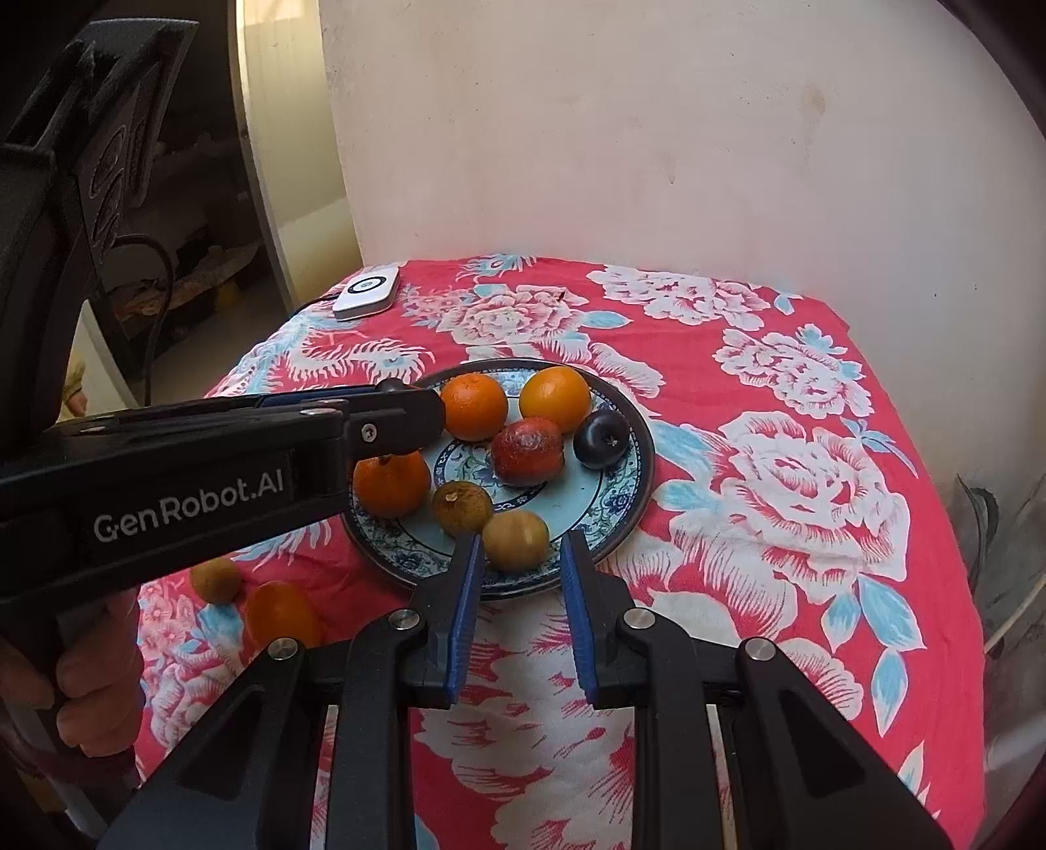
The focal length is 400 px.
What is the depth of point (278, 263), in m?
1.199
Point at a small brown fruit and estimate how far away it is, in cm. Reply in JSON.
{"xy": [461, 507], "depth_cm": 15.3}
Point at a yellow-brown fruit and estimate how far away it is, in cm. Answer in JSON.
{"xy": [516, 539], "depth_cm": 13.9}
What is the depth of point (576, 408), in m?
0.188
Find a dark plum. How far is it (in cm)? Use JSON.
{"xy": [600, 437], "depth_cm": 17.3}
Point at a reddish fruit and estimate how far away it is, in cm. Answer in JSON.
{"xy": [527, 452], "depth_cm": 16.4}
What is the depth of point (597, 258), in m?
0.386
